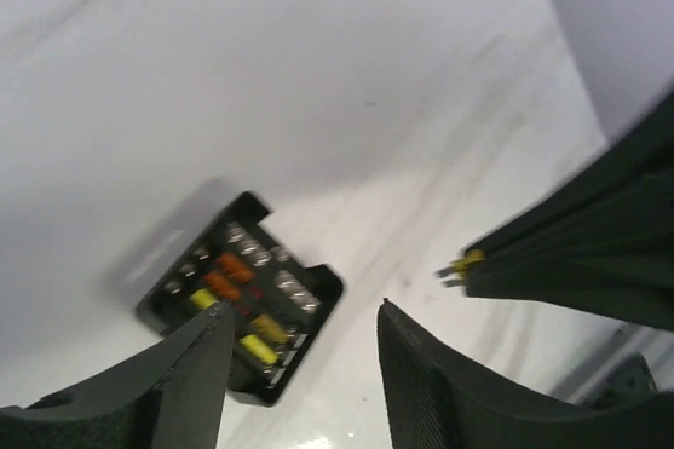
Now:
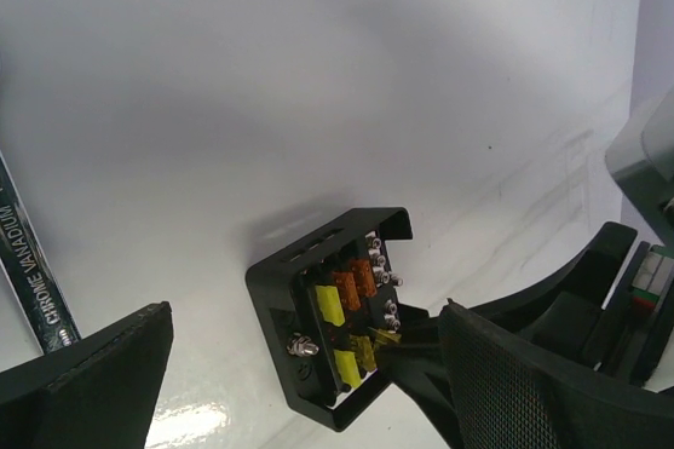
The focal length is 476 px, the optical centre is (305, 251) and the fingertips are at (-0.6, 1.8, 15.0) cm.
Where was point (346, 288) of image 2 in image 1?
[218, 284]
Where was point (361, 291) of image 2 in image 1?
[233, 279]
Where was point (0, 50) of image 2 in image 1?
out of view
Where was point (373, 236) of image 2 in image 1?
[229, 228]
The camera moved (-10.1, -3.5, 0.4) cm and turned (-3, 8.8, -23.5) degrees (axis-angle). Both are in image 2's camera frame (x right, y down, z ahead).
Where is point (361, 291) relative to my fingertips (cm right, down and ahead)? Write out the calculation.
Match in image 1: (233, 279)
Lens distortion: small
Without the rotation = (233, 279) rotated by (3, -8.8, 23.5) degrees = (158, 208)
Shift in x = 158 − 361 = -203 px
Pixels from centre = 158 − 305 = -147 px
Depth = (focal length × move right − pixels from centre × move ahead) / shift = (476 × (-10.1) − (-147) × 0.4) / (-203) = (-4807.6 − (-58.8)) / (-203) = -4748.8 / (-203) = 23.4 cm
Right of the camera = (x − centre x) × depth / focal length = (361 − 305) × 23.4 / 476 = 2.8 cm
Down from the camera = (y − centre y) × depth / focal length = (291 − 251) × 23.4 / 476 = 2.0 cm
From the fingertips = (right, down, depth) − fingertips = (2.8, 2.0, 23.4) − (-0.6, 1.8, 15.0) = (3.4, 0.2, 8.4) cm
If I closed now, would that point be between the fingertips? no
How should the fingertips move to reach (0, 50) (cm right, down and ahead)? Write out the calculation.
Match in image 1: out of view, so can't triangulate
Depth by eye ≈ 15.3 cm
Right of the camera ≈ -10.0 cm
Down from the camera ≈ -6.6 cm
From the fingertips = (right, down, depth) − fingertips = (-10.0, -6.6, 15.3) − (-0.6, 1.8, 15.0) = (-9.4, -8.4, 0.3) cm
If I closed now, would that point be between the fingertips? no
